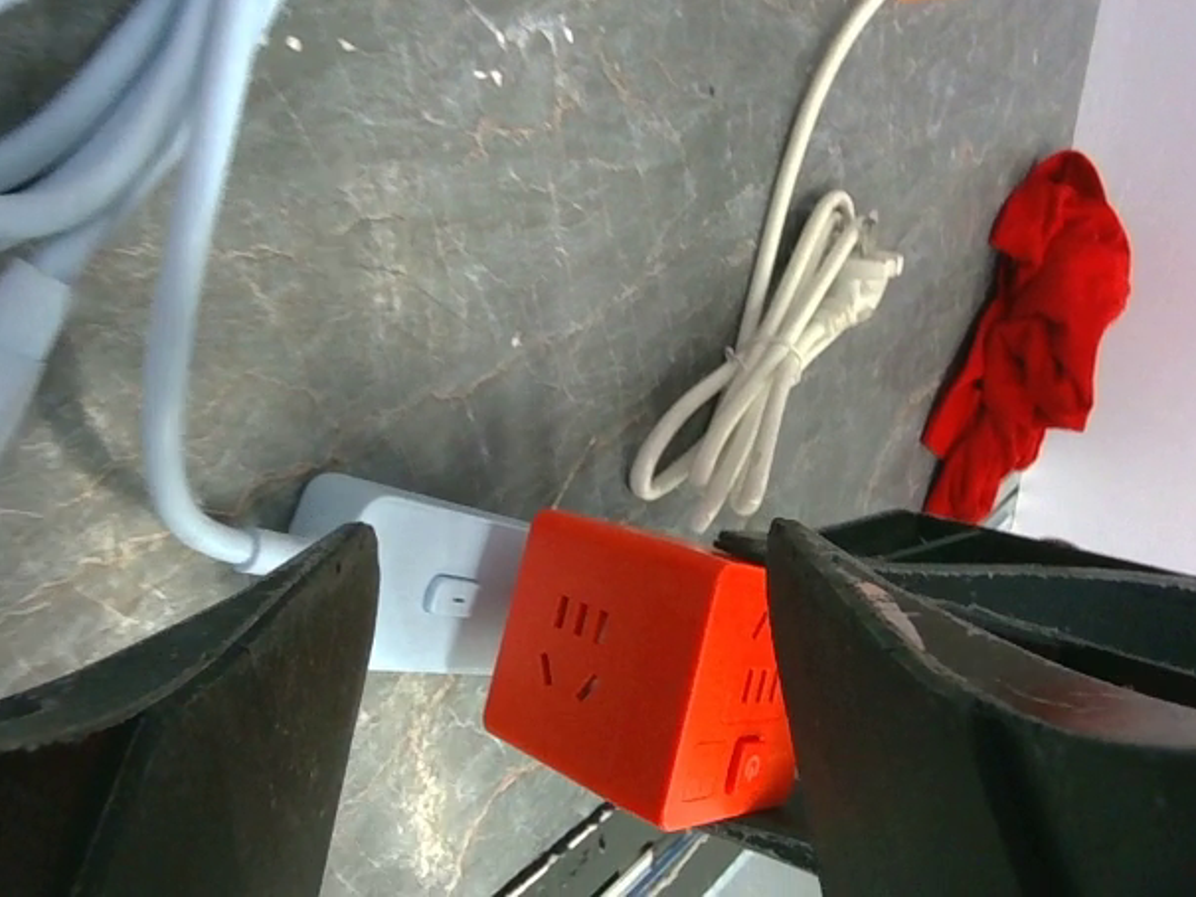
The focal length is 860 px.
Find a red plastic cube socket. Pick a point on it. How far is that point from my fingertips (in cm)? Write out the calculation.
Where the fingertips would meet: pixel (567, 532), depth ≈ 14.9 cm
Red plastic cube socket: pixel (637, 684), depth ≈ 18.6 cm
Forward = object depth − fingertip depth = 18.6 − 14.9 = 3.7 cm
Right of the fingertips ≈ 1.5 cm
Down from the fingertips ≈ 3.8 cm
Distance = √(forward² + right² + down²) = √(3.7² + 1.5² + 3.8²) = 5.5 cm
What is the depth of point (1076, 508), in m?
0.80
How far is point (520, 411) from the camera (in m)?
0.27
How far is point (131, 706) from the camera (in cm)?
7.2
